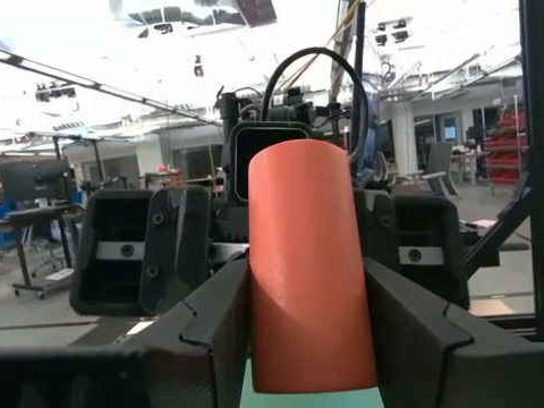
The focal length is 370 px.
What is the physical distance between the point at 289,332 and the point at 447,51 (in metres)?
5.91

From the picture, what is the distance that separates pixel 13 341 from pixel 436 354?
11.989ft

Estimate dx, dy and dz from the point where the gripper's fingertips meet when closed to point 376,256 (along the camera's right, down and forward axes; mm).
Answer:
(40, 5, 65)

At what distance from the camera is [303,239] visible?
8.9 cm

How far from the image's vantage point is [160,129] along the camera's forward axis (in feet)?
18.06

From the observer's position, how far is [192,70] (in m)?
5.13

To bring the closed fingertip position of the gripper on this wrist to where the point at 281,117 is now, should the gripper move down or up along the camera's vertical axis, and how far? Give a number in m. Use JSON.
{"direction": "up", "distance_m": 0.125}

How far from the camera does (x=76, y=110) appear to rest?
5.24m

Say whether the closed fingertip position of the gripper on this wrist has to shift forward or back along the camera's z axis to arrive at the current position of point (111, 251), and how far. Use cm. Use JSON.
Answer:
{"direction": "forward", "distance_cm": 7.5}

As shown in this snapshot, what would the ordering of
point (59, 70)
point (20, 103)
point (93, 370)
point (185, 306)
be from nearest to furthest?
point (93, 370) < point (185, 306) < point (59, 70) < point (20, 103)

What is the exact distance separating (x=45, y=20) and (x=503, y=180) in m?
5.75

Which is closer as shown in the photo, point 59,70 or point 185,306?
point 185,306

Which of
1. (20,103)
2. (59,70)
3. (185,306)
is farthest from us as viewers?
(20,103)

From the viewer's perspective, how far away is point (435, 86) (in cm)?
521.8

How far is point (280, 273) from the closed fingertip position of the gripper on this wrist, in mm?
23

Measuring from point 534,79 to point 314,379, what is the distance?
567 mm

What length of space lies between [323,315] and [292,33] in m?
5.01

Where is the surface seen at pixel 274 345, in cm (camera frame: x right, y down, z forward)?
(0.1, 3.3, 8.5)

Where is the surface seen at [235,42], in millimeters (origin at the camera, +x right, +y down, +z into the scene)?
(-489, -2148, 4885)

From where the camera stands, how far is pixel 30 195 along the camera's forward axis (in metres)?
4.00

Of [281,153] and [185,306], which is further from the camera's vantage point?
[281,153]

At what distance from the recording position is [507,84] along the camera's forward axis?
5075 mm

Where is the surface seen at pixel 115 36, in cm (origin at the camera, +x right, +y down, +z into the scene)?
(-181.2, -193.0, 422.4)

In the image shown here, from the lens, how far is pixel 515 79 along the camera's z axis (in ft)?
16.53

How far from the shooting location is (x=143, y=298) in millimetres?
165

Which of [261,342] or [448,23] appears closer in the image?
[261,342]

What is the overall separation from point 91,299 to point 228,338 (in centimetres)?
13.7
